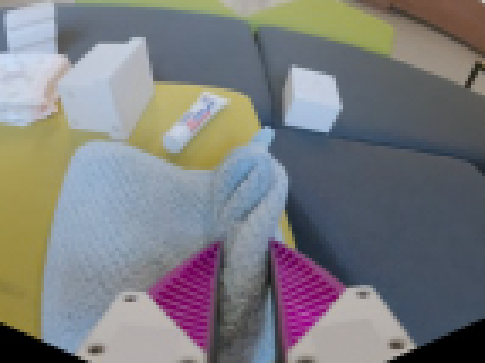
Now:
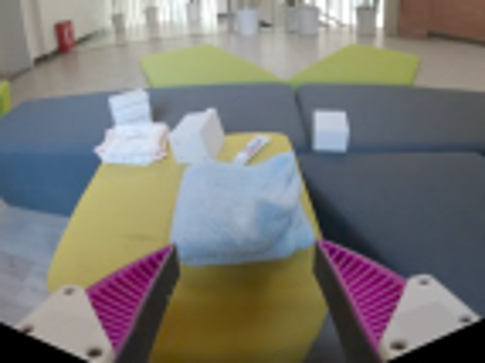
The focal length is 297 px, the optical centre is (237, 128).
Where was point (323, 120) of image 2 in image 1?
[304, 83]
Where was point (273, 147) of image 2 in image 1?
[230, 119]
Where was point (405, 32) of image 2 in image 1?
out of view
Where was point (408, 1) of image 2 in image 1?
out of view
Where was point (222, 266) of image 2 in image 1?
out of view
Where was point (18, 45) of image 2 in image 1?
out of view
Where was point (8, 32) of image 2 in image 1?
out of view
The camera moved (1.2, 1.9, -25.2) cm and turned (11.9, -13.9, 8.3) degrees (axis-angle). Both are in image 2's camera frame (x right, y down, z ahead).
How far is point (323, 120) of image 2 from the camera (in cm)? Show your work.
Same point in image 1: (304, 83)
Lens distortion: small
Corrected for the turn = (304, 83) rotated by (-11.9, 13.9, -8.3) degrees = (381, 129)
Shift in x = 381 − 323 = 58 px
Pixels from centre = 381 − 237 = 144 px
Depth = (focal length × move right − pixels from centre × move ahead) / shift = (297 × 1.2 − 144 × (-25.2)) / 58 = (356.4 − (-3628.8)) / 58 = 3985.2 / 58 = 68.7 cm
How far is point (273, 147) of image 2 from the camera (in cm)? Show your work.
Same point in image 1: (230, 119)
Lens distortion: small
Corrected for the turn = (230, 119) rotated by (-11.9, 13.9, -8.3) degrees = (307, 178)
Shift in x = 307 − 273 = 34 px
Pixels from centre = 307 − 237 = 70 px
Depth = (focal length × move right − pixels from centre × move ahead) / shift = (297 × 1.2 − 70 × (-25.2)) / 34 = (356.4 − (-1764)) / 34 = 2120.4 / 34 = 62.4 cm
